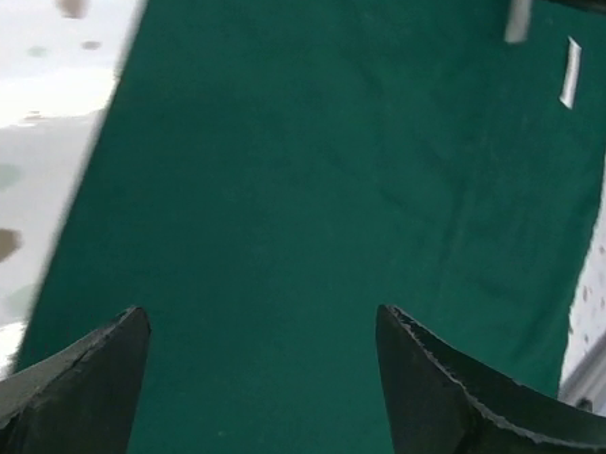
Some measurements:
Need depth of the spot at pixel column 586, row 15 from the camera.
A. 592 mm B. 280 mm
A
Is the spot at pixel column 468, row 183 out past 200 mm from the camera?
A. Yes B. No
A
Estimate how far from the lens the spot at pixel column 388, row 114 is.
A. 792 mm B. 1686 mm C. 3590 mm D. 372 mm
D
